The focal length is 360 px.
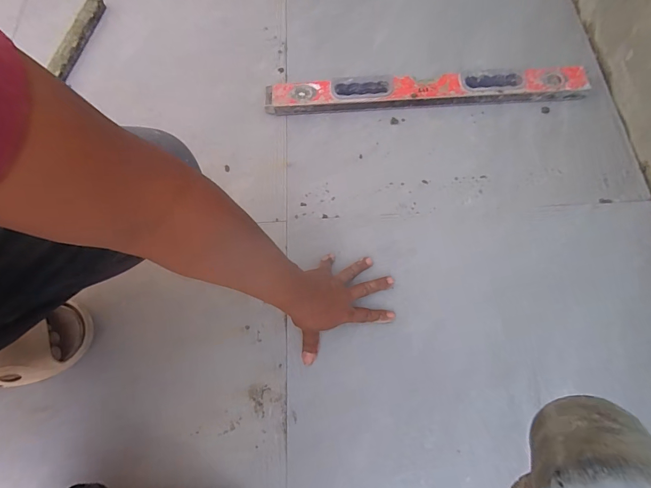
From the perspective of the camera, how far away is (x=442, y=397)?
1.632ft

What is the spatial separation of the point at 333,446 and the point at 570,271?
0.433 m

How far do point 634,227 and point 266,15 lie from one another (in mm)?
793

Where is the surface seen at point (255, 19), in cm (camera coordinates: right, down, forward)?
(-14.7, -47.2, 76.7)

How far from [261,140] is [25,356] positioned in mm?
480

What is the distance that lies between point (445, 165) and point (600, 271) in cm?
28.4

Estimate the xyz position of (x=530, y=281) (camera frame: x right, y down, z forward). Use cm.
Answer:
(31.4, 5.7, 55.7)

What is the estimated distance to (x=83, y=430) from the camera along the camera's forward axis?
1.675ft

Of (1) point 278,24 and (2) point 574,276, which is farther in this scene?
(1) point 278,24

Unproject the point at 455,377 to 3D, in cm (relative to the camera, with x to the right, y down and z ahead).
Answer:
(18.2, 18.6, 50.9)

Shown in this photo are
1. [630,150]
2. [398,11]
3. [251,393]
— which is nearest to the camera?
[251,393]

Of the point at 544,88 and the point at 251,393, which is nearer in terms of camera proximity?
the point at 251,393

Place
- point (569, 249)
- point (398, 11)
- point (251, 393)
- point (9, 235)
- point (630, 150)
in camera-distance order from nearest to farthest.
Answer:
1. point (9, 235)
2. point (251, 393)
3. point (569, 249)
4. point (630, 150)
5. point (398, 11)

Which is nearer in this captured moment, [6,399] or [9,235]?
[9,235]

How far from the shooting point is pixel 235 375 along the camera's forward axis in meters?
0.526

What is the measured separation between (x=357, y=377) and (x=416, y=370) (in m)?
0.084

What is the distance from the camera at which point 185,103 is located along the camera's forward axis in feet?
2.289

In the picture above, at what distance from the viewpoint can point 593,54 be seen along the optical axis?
0.714 meters

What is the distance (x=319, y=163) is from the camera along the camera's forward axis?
0.642m

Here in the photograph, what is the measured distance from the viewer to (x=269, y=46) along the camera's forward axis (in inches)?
29.65

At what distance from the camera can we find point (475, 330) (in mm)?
537

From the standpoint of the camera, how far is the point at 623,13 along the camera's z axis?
65.2 cm

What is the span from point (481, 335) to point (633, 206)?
336 millimetres
